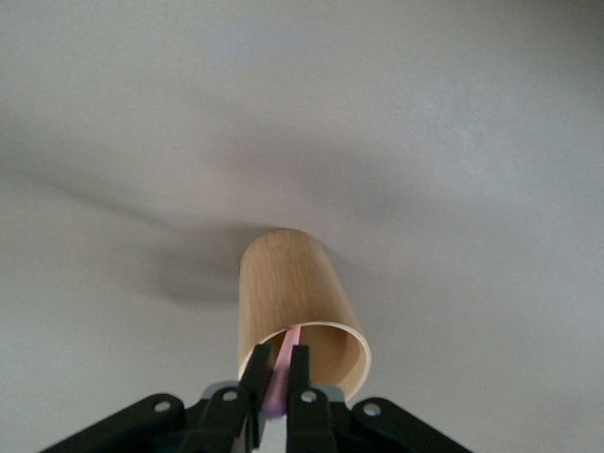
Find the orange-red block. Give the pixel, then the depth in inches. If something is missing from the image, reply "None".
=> None
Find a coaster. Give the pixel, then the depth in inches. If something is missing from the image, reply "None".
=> None
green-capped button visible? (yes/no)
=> No
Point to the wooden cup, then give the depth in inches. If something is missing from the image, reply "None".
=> <296, 302>, 9.0 in
